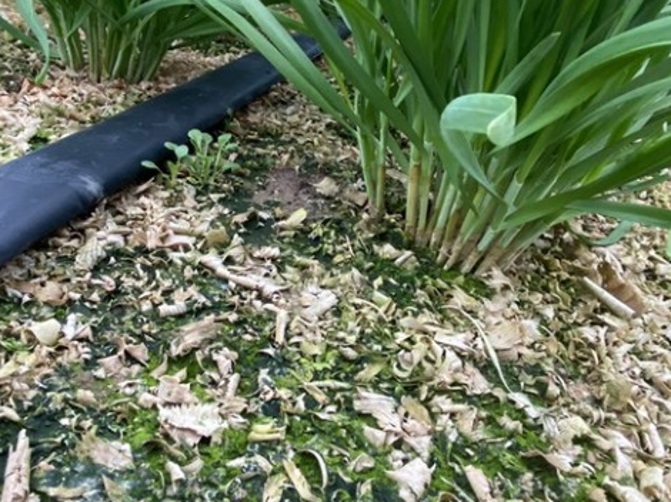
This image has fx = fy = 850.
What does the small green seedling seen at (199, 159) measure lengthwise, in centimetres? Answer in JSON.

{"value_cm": 4.5}

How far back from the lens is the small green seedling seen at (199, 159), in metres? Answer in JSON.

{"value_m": 0.408}

